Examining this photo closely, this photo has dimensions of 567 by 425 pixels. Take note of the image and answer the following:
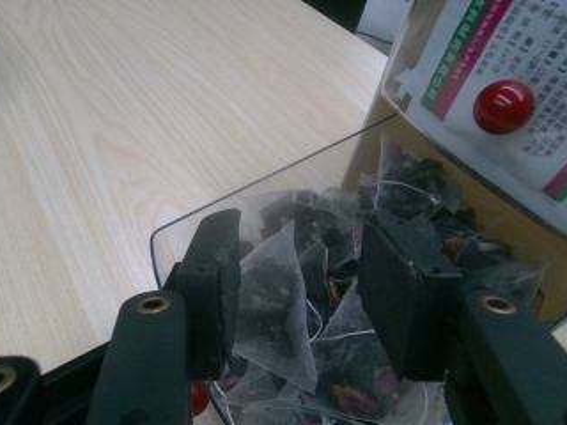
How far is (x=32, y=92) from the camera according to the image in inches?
12.02

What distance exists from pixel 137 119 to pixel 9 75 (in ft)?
0.40

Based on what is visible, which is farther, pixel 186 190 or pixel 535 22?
pixel 186 190

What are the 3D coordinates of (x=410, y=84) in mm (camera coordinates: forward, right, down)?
(166, 54, -54)

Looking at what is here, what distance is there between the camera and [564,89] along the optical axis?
120 mm

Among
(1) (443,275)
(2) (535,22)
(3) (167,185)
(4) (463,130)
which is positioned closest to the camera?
(1) (443,275)

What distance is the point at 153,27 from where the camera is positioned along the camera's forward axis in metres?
0.41

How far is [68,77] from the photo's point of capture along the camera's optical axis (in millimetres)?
328

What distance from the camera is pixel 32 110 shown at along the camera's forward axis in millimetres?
290

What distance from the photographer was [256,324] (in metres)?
0.14

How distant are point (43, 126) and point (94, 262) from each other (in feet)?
0.45

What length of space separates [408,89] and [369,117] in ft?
0.11

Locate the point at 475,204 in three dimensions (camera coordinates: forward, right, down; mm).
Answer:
(193, 94, -4)

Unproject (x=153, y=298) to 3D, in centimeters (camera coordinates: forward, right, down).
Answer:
(6.8, -2.4, 1.6)

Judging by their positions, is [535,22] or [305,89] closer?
[535,22]

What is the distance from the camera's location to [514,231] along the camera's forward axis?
182 millimetres

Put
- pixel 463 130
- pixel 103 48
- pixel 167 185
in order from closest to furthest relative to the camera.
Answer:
pixel 463 130 → pixel 167 185 → pixel 103 48

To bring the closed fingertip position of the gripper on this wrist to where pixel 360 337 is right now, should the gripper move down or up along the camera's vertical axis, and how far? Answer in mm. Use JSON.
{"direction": "down", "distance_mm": 45}

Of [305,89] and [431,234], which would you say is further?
[305,89]

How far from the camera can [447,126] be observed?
156 mm

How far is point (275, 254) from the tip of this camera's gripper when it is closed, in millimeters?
36

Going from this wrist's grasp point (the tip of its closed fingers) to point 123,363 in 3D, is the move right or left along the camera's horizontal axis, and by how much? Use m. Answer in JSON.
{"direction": "left", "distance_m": 0.026}

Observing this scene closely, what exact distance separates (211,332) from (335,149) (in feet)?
0.47

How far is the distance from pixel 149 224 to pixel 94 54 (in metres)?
0.22

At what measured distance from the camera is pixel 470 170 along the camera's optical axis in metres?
0.16

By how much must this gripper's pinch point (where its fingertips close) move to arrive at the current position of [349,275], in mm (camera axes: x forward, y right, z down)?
(72, 28, 23)

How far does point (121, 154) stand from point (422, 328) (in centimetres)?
25.7
